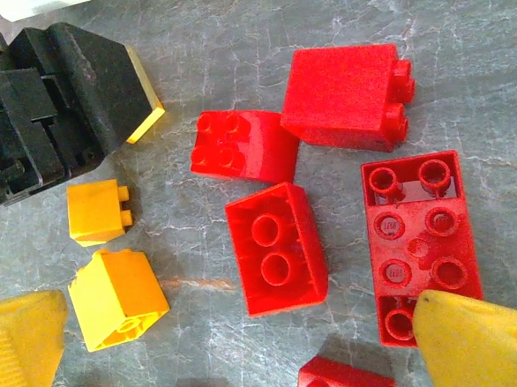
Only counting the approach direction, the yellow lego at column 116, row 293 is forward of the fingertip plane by 58mm.
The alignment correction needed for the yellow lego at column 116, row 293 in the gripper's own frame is 61mm left and 52mm down.
